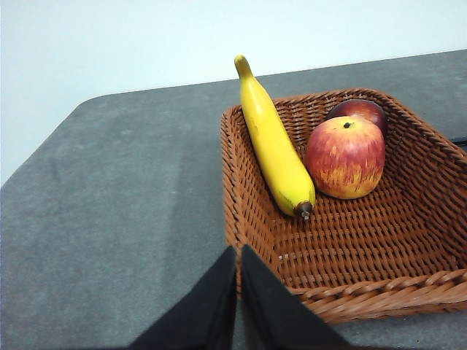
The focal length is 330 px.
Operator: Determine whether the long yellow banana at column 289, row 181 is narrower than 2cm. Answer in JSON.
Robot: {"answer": false}
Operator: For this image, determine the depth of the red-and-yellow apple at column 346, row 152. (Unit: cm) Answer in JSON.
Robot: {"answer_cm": 27.9}
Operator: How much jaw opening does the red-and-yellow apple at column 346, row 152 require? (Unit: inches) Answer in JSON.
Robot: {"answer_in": 2.6}
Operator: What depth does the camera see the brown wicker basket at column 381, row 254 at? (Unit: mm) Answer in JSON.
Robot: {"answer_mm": 253}
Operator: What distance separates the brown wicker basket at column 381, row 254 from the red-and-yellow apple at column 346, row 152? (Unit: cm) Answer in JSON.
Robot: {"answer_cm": 8.6}
